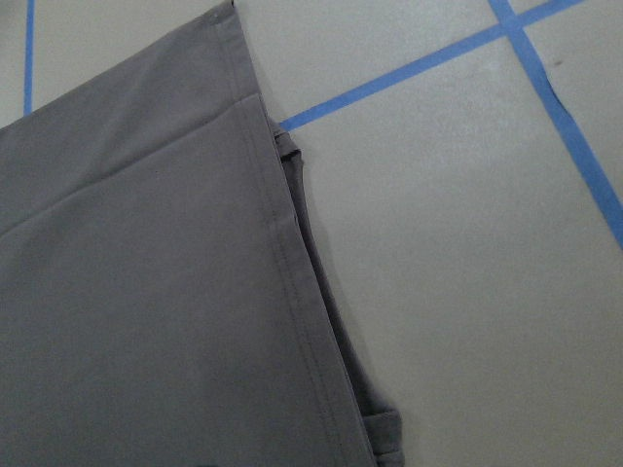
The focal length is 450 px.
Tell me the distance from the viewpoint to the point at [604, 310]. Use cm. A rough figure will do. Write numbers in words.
twenty-one centimetres
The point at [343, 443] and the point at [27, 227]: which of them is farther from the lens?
the point at [27, 227]
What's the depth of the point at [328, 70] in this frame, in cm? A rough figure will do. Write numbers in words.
thirty-one centimetres
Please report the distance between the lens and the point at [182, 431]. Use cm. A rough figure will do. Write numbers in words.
twenty-seven centimetres
